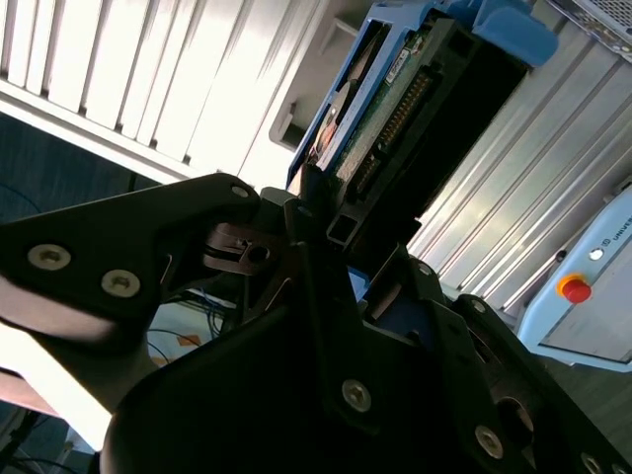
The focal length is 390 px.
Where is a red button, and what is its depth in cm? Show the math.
Position in the image: (573, 288)
Edges: (565, 277), (582, 302)
Span in pixels = √((582 − 565)² + (302 − 277)²) = 30 px
Actual span ≈ 3.6 cm
Depth = focal length × actual span ÷ span in pixels = 390 × 3.6 ÷ 30 = 46.8 cm
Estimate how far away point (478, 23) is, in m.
0.100
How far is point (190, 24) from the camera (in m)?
0.380
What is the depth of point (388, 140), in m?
0.118
